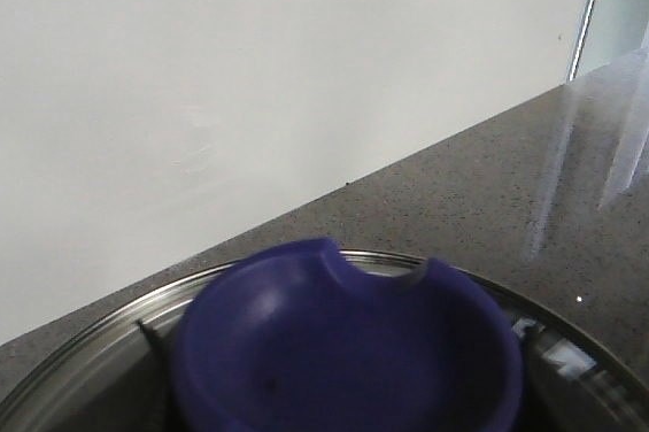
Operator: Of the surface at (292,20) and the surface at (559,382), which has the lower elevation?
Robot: surface at (292,20)
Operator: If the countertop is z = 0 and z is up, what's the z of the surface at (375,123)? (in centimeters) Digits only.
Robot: 5.0
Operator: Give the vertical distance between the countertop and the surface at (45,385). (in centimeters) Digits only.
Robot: 14.9
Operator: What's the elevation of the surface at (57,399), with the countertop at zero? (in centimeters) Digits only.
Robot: 14.6
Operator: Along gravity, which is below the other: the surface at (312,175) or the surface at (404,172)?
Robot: surface at (404,172)
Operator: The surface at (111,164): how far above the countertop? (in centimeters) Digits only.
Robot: 9.5
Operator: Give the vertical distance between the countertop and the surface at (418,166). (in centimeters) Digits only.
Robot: 0.0
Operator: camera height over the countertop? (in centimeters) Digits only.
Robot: 27.9
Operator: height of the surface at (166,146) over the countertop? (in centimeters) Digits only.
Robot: 9.4
